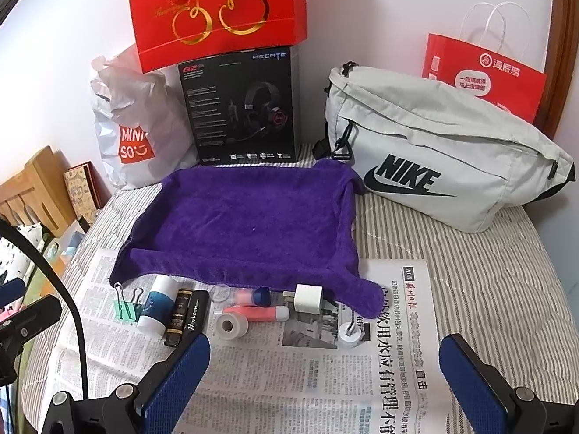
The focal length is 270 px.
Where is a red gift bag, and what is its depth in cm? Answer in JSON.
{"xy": [466, 66], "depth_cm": 32.7}
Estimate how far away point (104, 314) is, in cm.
28.7
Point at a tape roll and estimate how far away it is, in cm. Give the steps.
Location: (232, 325)
Opposite edges: (232, 312), (232, 340)
Span in pixels = 340 - 312 = 28 px
Physical span ≈ 2.8 cm
Distance = focal length · physical span / span in pixels = 270 · 2.8 / 28 = 27.0 cm
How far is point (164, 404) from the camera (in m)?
0.065
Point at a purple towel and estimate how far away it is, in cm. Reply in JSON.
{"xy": [240, 226], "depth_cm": 38.9}
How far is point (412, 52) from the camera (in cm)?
39.9
